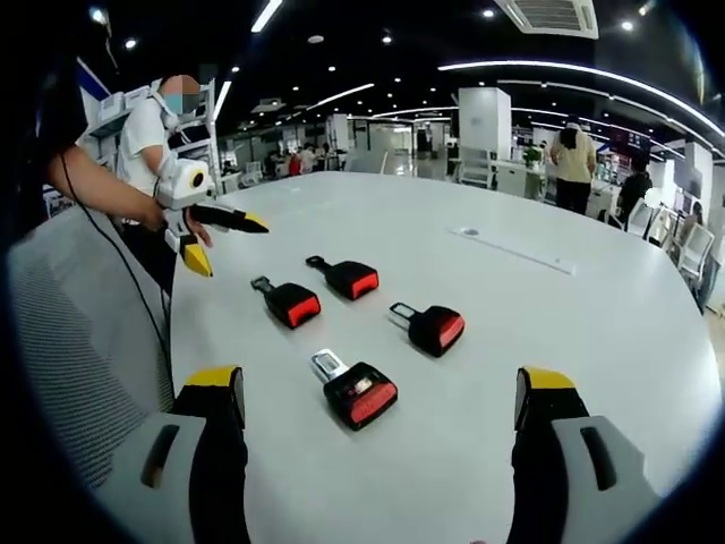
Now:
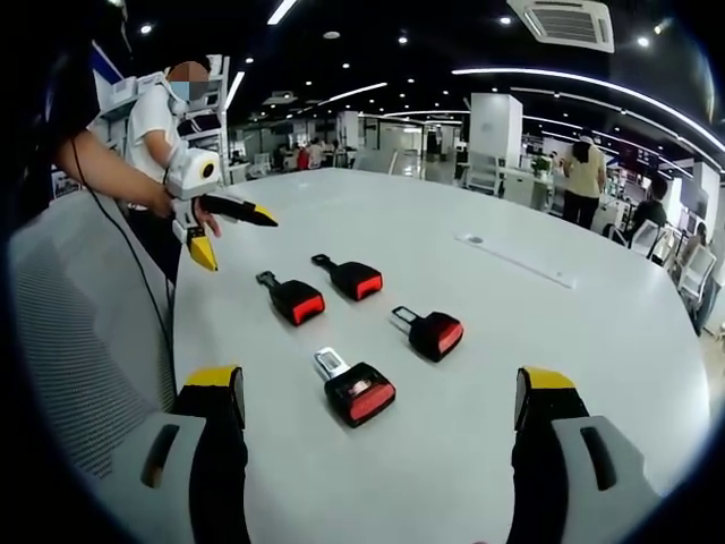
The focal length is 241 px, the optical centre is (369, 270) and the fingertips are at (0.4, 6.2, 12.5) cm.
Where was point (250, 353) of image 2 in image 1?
[248, 357]
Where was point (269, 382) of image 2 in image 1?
[267, 386]
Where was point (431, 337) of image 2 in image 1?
[431, 331]
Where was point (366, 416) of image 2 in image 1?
[368, 418]
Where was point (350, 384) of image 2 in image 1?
[350, 385]
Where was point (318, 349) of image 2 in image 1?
[316, 351]
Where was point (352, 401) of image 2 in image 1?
[353, 403]
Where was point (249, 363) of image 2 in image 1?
[248, 364]
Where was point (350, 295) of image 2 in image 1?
[346, 294]
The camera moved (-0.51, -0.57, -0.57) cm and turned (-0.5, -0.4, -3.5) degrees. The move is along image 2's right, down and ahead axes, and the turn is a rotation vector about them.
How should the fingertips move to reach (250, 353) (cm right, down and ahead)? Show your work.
Same point in image 1: (248, 357)
Lens distortion: too large to triangulate
Depth by eye ≈ 24.7 cm
Right of the camera ≈ -14.0 cm
Down from the camera ≈ 9.8 cm
Offset = (right, down, depth) - fingertips = (-14.0, 9.8, 24.7) - (0.4, 6.2, 12.5) = (-14.4, 3.6, 12.2) cm
If I closed now, would that point be between the fingertips? no
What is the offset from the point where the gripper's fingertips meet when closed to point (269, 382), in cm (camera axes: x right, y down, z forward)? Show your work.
Same point in image 1: (267, 386)
Lens distortion: too large to triangulate
Depth by eye ≈ 21.3 cm
Right of the camera ≈ -10.4 cm
Down from the camera ≈ 11.6 cm
Offset = (right, down, depth) - fingertips = (-10.4, 11.6, 21.3) - (0.4, 6.2, 12.5) = (-10.8, 5.4, 8.8) cm
If I closed now, would that point be between the fingertips? no
